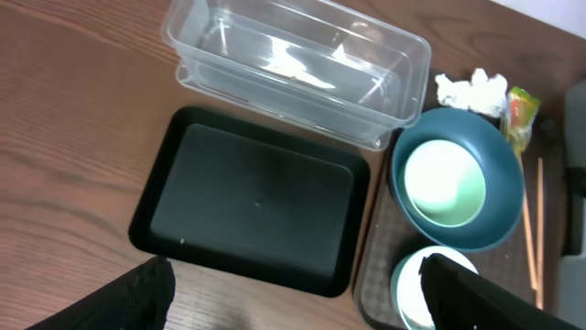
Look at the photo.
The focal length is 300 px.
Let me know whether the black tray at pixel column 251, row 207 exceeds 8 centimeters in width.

yes

